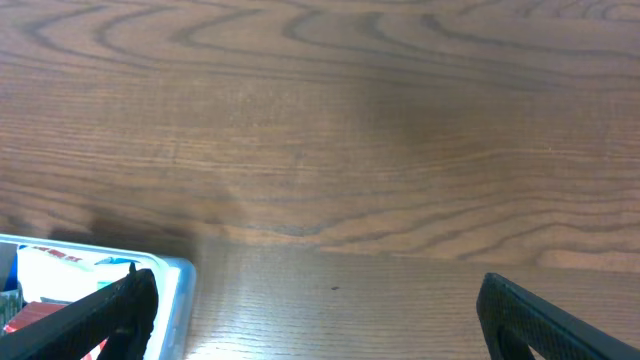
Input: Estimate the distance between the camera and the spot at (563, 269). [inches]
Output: 12.5 inches.
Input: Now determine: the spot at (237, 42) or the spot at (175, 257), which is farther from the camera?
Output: The more distant is the spot at (237, 42).
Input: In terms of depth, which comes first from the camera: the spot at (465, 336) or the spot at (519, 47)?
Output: The spot at (465, 336) is nearer the lens.
